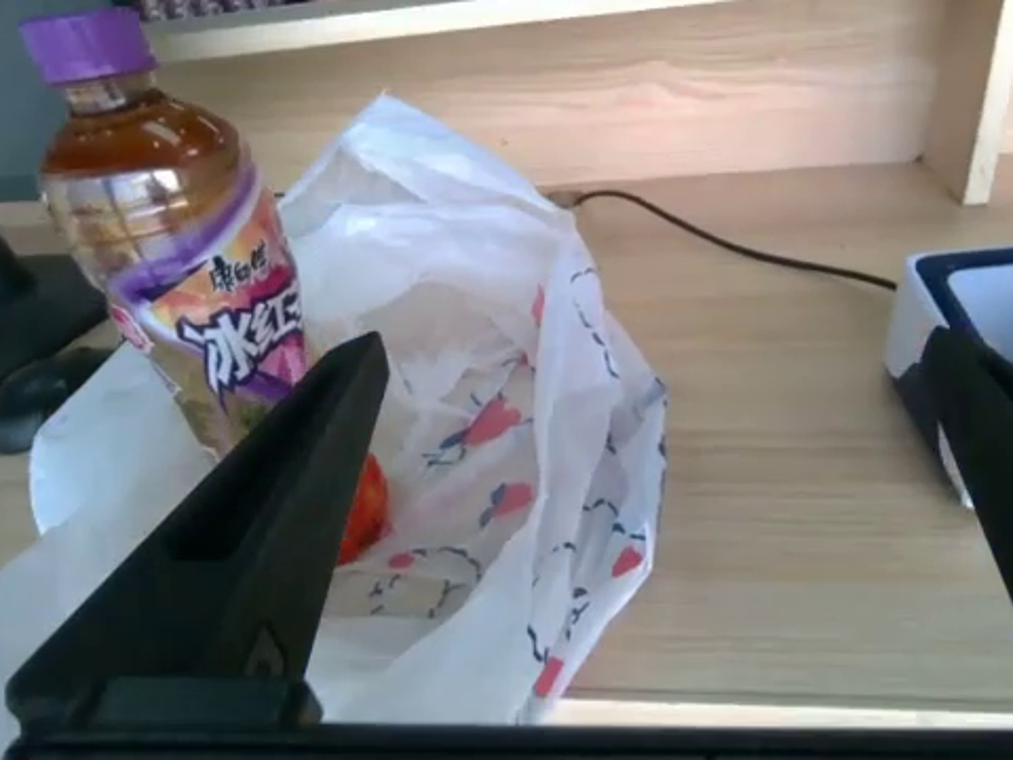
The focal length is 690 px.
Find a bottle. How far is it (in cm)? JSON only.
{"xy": [159, 201], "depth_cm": 20.4}
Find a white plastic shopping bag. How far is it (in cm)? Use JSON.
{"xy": [446, 262], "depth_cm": 41.8}
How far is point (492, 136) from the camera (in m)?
0.641
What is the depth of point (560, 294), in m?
0.317
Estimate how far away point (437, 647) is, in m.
0.189
